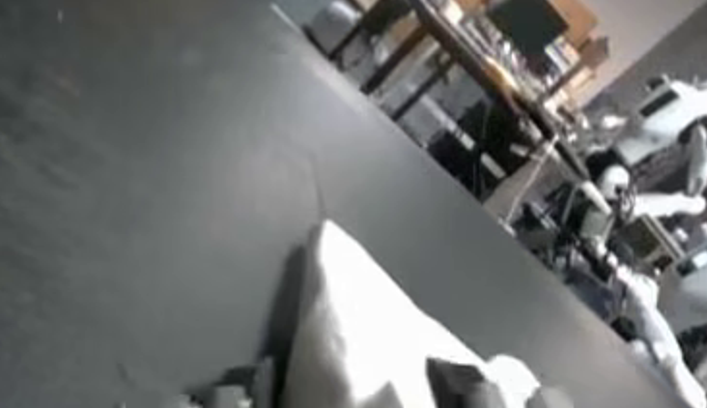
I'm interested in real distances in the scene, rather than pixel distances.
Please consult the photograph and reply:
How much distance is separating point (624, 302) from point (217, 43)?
1585 mm

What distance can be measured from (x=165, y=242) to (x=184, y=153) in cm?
6.6

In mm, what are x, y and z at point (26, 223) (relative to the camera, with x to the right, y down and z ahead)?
(-107, 6, 202)

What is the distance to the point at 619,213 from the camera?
2636 mm

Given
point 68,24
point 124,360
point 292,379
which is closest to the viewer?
point 124,360

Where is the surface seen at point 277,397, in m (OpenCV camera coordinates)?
(-0.031, 0.077, 0.249)

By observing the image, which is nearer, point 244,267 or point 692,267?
point 244,267

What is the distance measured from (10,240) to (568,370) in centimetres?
45.1

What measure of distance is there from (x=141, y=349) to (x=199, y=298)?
0.04m

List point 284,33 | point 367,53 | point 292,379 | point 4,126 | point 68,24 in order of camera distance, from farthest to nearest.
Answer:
point 367,53 → point 284,33 → point 68,24 → point 292,379 → point 4,126

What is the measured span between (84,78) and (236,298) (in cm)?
12.1

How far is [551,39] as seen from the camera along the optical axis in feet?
13.05

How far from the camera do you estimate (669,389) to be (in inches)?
29.72

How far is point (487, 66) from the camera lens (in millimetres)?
2162

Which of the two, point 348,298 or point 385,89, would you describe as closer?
point 348,298

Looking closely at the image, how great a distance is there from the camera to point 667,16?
7.10 meters

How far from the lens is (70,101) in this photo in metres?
0.26

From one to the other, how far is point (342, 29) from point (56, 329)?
3.99m

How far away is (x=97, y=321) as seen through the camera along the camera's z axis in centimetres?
19.6

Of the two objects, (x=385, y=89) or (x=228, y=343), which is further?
(x=385, y=89)

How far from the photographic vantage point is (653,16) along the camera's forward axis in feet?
23.31

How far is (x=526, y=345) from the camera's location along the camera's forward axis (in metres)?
0.48

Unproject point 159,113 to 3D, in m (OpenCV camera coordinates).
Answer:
(-0.095, -0.044, 0.307)
